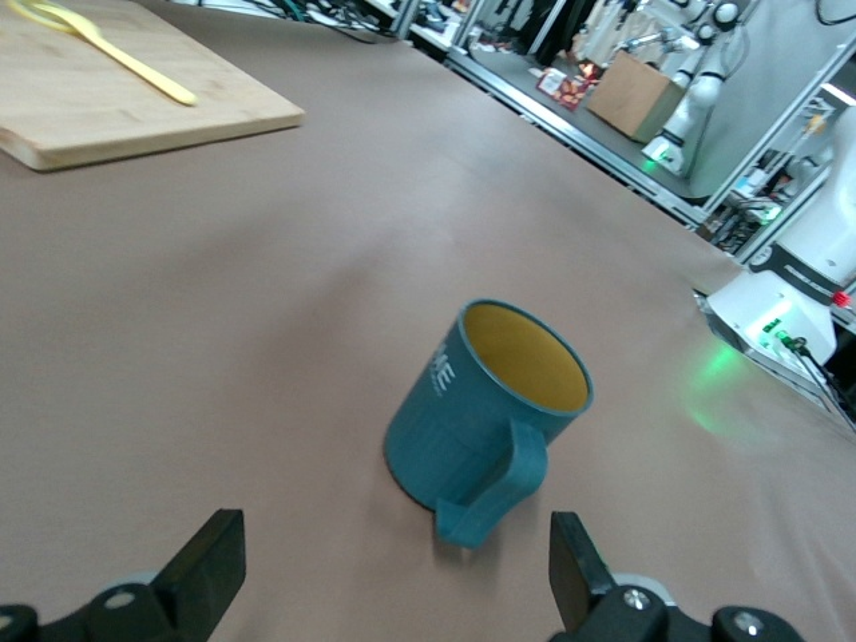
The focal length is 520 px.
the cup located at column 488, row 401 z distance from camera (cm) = 23.5
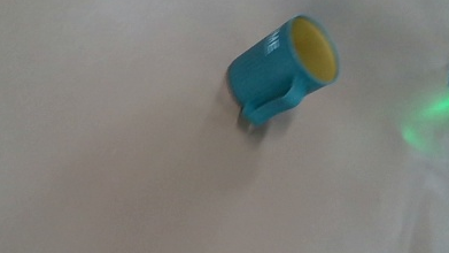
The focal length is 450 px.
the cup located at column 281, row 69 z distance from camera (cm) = 45.1
